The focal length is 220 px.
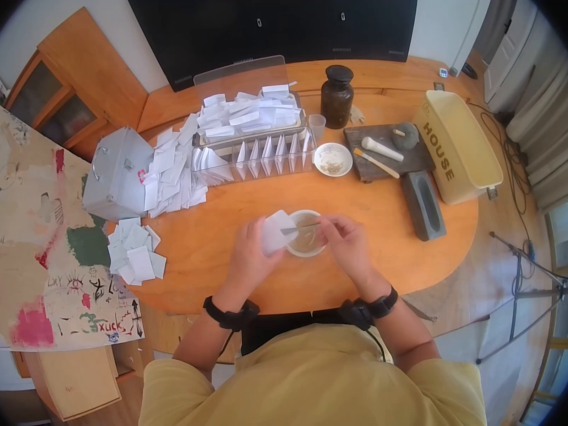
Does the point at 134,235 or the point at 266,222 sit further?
the point at 134,235

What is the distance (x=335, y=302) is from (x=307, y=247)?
0.141 metres

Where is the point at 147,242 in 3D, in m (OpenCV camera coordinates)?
(-0.361, 0.079, 0.494)

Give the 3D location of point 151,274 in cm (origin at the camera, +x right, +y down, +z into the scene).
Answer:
(-34.6, 16.0, 48.3)

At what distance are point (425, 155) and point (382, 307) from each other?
0.415 m

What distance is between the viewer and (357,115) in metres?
0.562

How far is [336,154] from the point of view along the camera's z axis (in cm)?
53.2

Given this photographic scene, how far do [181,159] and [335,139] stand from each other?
411 mm

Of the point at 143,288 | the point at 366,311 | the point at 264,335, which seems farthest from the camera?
the point at 264,335

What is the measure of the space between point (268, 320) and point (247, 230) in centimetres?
34.0

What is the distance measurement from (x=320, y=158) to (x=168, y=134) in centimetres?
48.4

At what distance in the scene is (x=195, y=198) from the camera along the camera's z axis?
0.524 meters

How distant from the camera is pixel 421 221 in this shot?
427mm

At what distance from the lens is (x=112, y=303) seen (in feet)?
2.843

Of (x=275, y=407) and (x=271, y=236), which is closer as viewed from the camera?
(x=275, y=407)

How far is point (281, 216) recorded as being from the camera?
40.0cm

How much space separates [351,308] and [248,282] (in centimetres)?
18.4

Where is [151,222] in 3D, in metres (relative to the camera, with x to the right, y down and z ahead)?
(-0.365, 0.025, 0.526)

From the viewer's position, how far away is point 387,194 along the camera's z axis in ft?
1.625

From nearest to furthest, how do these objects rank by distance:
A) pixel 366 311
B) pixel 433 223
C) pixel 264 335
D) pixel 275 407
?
pixel 275 407 < pixel 366 311 < pixel 433 223 < pixel 264 335

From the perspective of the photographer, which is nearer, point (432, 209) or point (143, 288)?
point (432, 209)

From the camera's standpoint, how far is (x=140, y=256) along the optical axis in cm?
48.2

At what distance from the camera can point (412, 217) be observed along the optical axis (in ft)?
1.529
